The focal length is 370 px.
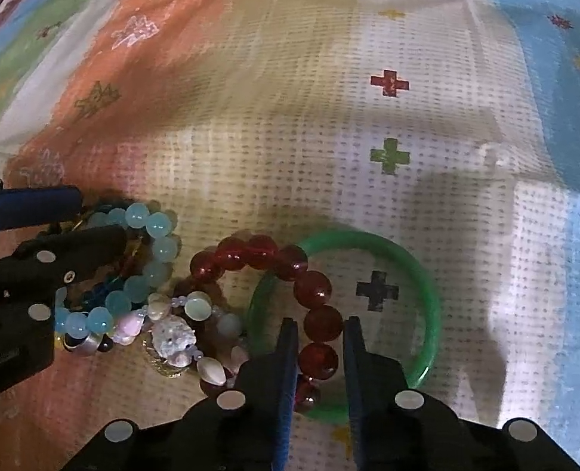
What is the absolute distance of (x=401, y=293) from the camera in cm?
13.5

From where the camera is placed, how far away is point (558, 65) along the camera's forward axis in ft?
0.556

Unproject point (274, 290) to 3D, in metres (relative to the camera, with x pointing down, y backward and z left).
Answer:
(0.022, -0.144, 0.006)

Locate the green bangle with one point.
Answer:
(423, 296)

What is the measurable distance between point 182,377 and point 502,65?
231mm

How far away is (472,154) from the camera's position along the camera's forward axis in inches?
5.49

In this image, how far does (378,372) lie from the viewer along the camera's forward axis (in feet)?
0.292

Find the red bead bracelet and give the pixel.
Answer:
[315,290]

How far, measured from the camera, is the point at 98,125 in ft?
0.644

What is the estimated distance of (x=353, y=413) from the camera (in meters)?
0.079

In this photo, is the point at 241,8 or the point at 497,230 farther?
the point at 241,8

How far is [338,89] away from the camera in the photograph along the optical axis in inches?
6.95

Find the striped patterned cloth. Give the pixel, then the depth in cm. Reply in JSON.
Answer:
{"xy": [387, 123], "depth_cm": 15.1}

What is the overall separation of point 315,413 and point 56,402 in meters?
0.126

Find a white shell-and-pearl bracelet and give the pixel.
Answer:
(175, 337)

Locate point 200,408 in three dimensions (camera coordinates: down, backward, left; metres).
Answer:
(0.039, -0.075, 0.021)

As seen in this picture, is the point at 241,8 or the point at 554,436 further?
the point at 241,8

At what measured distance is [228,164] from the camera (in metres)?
0.163

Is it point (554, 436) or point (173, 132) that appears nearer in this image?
point (554, 436)

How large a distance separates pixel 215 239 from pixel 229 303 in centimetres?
2.8

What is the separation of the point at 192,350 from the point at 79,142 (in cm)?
14.5
